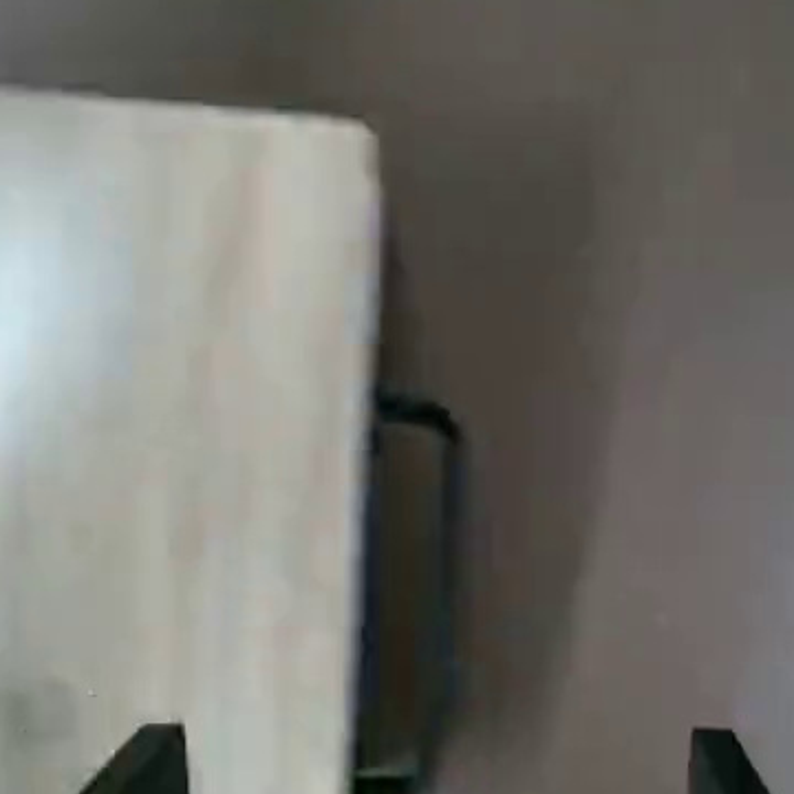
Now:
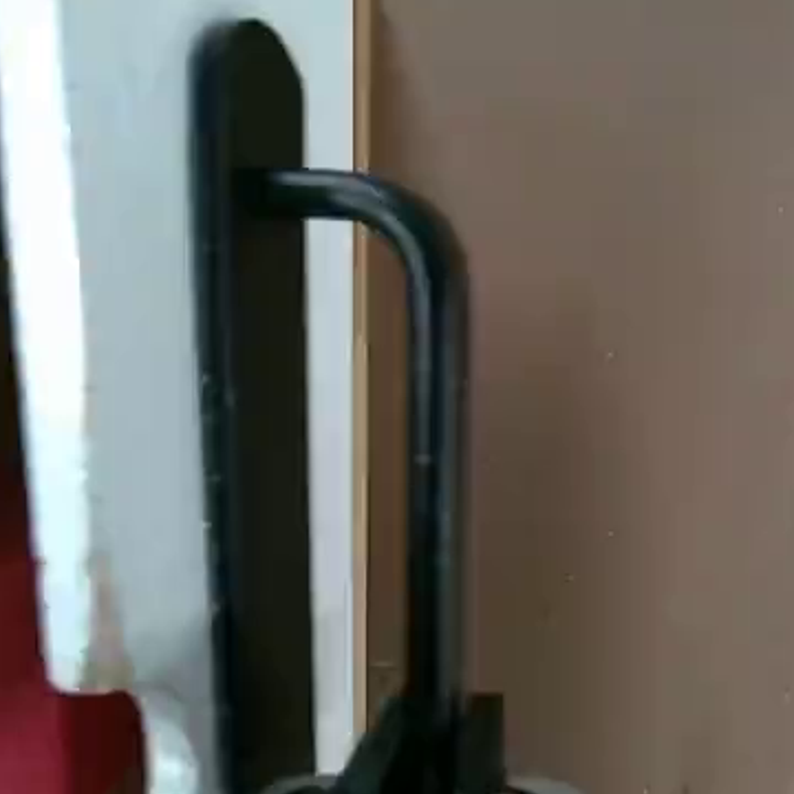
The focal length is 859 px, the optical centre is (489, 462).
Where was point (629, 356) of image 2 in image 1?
[544, 426]
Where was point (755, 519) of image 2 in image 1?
[608, 514]
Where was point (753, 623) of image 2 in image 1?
[606, 571]
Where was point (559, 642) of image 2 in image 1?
[498, 590]
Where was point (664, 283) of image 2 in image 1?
[564, 387]
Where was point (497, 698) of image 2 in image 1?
on the gripper
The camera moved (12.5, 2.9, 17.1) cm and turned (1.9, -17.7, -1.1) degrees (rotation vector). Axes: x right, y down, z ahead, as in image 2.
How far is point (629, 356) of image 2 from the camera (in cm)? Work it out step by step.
Same point in image 1: (544, 426)
Lens distortion: small
Without the rotation = (544, 426) rotated by (-1.9, 17.7, 1.1) degrees = (825, 457)
Parallax in x = 825 − 629 = 196 px
Pixels from centre = 825 − 489 = 336 px
Depth = (focal length × move right − pixels from centre × move ahead) / parallax = (859 × 12.5 − 336 × 17.1) / 196 = (10737.5 − 5745.6) / 196 = 4991.9 / 196 = 25.5 cm
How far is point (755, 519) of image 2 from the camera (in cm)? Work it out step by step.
Same point in image 1: (608, 514)
Lens distortion: small
Without the rotation = (608, 514) rotated by (-1.9, 17.7, 1.1) degrees = (900, 555)
Parallax in x = 900 − 755 = 145 px
Pixels from centre = 900 − 489 = 411 px
Depth = (focal length × move right − pixels from centre × move ahead) / parallax = (859 × 12.5 − 411 × 17.1) / 145 = (10737.5 − 7028.1) / 145 = 3709.4 / 145 = 25.6 cm
